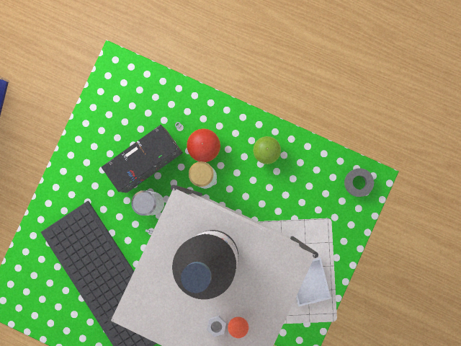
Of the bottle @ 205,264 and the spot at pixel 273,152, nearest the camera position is the bottle @ 205,264.
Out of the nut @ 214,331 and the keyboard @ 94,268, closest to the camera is the nut.
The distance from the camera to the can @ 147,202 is 1.34 m.
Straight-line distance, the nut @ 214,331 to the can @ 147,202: 0.47 m.
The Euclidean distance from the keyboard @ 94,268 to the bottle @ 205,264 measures 0.85 m.
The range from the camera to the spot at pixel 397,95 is 2.21 m.
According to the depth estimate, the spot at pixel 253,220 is 1.46 m from the camera.
